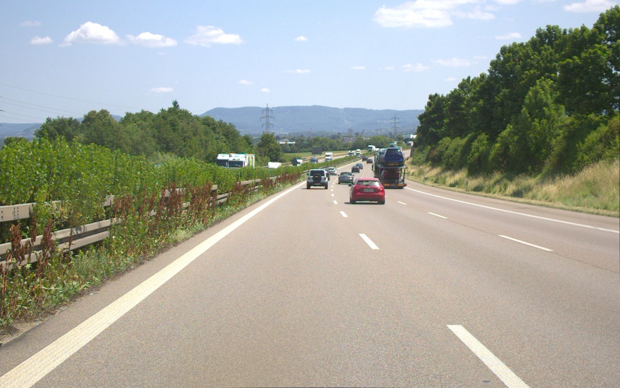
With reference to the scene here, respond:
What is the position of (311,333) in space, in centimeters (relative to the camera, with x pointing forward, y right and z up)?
(1068, 3, -138)

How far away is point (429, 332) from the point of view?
10904 mm

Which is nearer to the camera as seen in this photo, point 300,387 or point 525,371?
point 300,387

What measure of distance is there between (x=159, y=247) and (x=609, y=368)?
497 inches

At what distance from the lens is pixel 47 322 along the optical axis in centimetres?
1126

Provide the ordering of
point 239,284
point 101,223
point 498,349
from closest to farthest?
point 498,349 < point 239,284 < point 101,223

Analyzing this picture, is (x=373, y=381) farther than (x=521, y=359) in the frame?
No

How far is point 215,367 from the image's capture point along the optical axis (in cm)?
874

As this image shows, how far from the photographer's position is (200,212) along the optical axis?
28228 mm

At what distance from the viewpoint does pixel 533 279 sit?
16734 mm

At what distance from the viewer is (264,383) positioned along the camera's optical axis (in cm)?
814

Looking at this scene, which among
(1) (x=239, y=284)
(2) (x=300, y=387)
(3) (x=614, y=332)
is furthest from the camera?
(1) (x=239, y=284)

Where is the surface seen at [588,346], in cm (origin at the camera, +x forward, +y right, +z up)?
(1016, 258, -142)

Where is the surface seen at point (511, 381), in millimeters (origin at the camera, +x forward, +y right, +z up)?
(8337, 1534, -1429)

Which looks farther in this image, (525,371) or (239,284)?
(239,284)

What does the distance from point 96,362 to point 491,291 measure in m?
7.28

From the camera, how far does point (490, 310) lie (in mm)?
12820

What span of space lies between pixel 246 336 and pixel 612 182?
187ft

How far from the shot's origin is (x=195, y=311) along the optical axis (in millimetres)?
12437

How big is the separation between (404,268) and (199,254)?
14.2 ft

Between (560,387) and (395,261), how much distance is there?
37.7ft

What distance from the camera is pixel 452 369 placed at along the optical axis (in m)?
8.88

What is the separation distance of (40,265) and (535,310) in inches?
224
